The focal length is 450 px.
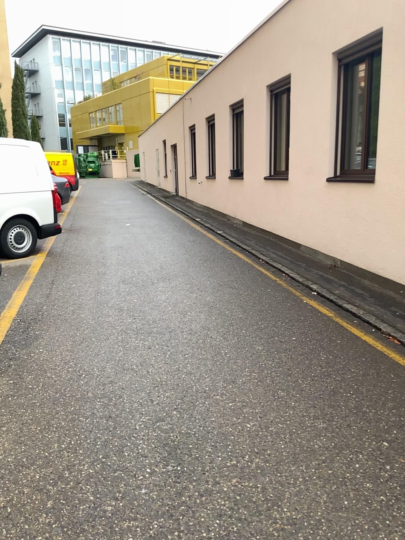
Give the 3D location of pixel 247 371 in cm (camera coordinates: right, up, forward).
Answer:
(34, -81, 337)

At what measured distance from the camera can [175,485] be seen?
217 cm

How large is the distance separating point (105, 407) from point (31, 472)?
2.16ft

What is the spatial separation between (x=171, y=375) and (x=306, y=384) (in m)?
0.97

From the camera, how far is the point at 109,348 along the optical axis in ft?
12.3

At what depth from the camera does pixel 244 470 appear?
2.28 m

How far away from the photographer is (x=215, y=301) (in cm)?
496

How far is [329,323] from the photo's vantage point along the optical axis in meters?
4.41

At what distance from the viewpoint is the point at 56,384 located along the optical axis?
3.13 metres

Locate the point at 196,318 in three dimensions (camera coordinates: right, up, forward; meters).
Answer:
(-0.05, -0.54, 4.46)

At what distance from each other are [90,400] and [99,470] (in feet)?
2.28

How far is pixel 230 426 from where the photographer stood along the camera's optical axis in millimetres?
2658

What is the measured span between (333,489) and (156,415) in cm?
111

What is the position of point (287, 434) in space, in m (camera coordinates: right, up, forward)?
(0.49, -0.98, 2.58)

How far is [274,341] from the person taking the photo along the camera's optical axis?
3922mm

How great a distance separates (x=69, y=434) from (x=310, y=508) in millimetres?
1358

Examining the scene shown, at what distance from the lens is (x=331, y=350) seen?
3.77m

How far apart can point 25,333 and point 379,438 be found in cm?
301
